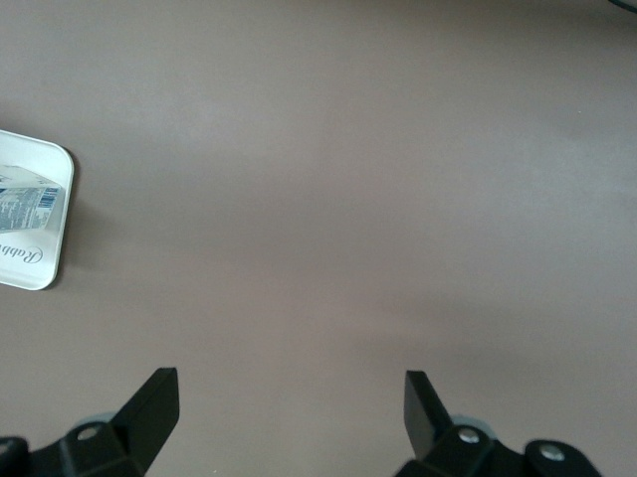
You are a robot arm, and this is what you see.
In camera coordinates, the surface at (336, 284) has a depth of 57.8 cm.
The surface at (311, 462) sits 61.7 cm from the camera.
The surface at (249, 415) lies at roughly 60.6 cm from the camera.
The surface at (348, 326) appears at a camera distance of 58.6 cm.
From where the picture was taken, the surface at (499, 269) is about 57.4 cm away.
